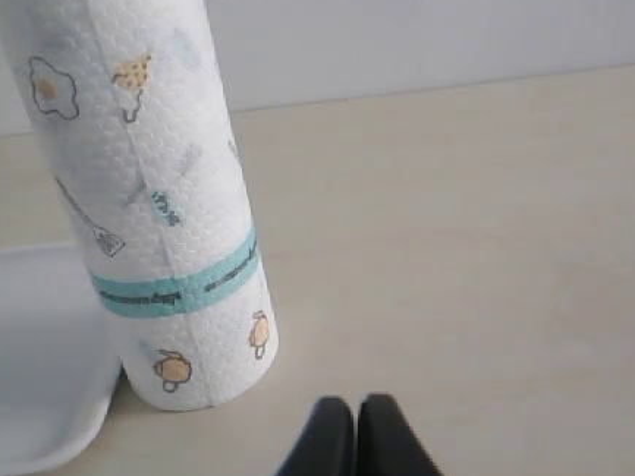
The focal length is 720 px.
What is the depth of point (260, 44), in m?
0.659
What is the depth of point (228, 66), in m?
0.671
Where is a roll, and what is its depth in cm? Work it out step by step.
Location: (135, 169)
Opposite edges: (56, 183), (229, 117)
Size in the image = sqrt((229 - 56)^2 + (183 - 117)^2) = 185 px
True size: about 7.8 cm
Distance = focal length * true size / size in the image = 720 * 7.8 / 185 = 30.4 cm
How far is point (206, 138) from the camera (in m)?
0.310
